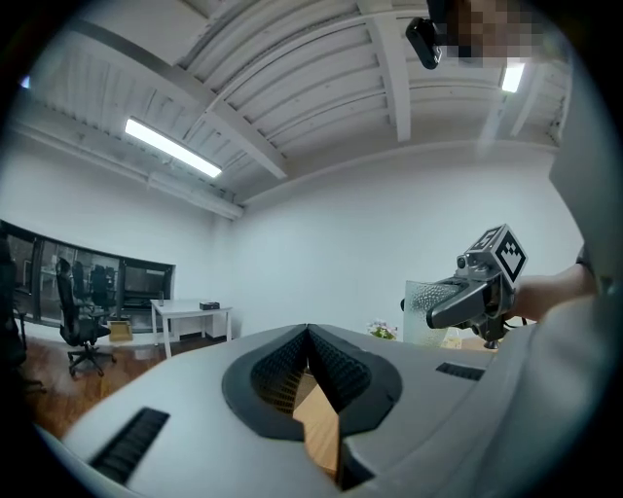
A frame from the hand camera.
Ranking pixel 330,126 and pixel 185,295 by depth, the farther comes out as pixel 185,295.
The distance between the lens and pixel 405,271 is 1.2 meters.
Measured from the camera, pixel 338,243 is 1.6 meters away.
